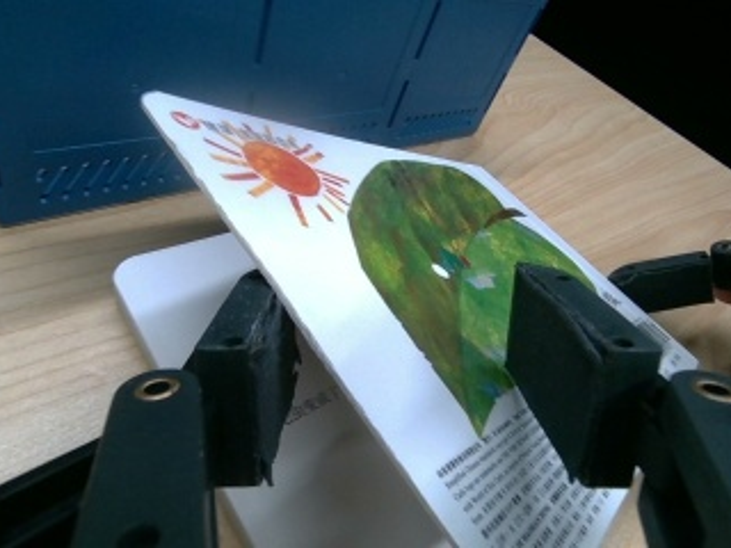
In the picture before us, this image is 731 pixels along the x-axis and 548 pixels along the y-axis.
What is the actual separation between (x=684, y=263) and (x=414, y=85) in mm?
142

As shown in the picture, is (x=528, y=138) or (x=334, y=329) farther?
(x=528, y=138)

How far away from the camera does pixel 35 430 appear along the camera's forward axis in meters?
0.12

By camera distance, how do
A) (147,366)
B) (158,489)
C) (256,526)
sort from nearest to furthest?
(158,489) → (256,526) → (147,366)

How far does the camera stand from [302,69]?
0.19 metres

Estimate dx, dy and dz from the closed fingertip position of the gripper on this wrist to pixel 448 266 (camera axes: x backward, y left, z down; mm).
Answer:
(-35, -18, -10)

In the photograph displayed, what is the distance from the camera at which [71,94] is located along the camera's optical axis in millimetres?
138

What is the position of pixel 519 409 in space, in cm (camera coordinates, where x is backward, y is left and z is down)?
(-10.4, -3.2, 2.8)

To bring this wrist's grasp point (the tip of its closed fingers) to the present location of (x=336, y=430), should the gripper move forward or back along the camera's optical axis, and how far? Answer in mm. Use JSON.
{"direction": "forward", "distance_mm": 25}

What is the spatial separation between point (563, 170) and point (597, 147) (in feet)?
0.23

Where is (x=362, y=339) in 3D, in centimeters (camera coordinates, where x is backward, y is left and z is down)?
(-9.0, 0.1, 1.2)

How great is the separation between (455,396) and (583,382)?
0.03 meters

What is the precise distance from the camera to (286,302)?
3.43 inches

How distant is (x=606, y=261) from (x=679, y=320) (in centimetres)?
4.4

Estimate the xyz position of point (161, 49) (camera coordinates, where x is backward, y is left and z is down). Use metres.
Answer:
(-0.145, 0.061, -0.067)

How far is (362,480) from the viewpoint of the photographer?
0.444 ft

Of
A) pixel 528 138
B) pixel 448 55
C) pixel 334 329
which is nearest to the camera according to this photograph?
pixel 334 329

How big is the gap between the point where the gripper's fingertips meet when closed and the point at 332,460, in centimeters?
5.1

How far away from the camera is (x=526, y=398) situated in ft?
0.32

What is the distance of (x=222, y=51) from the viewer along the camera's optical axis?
15.8cm

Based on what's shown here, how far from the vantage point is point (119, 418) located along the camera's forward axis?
5.9 cm

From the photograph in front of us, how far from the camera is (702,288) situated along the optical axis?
21.3cm

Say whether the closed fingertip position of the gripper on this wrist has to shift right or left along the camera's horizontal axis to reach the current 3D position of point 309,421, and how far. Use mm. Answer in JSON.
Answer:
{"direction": "left", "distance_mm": 23}

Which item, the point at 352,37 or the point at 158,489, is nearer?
the point at 158,489

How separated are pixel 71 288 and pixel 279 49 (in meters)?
0.10

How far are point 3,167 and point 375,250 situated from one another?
11.1cm

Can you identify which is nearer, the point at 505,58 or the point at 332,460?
the point at 332,460
